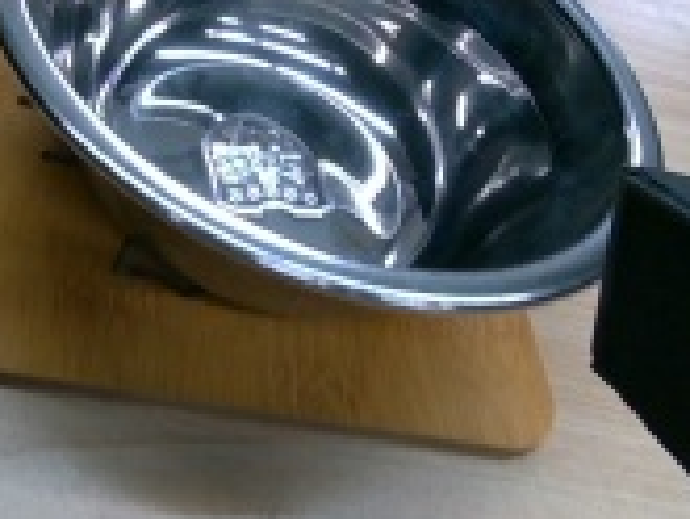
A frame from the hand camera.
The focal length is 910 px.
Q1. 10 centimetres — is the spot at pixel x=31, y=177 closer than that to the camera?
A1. no

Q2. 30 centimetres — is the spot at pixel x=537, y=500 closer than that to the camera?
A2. yes

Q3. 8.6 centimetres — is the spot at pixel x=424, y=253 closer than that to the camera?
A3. no

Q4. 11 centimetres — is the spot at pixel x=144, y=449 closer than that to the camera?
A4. no

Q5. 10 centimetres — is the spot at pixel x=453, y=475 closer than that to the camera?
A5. no

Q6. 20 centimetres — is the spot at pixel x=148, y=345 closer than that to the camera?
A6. yes

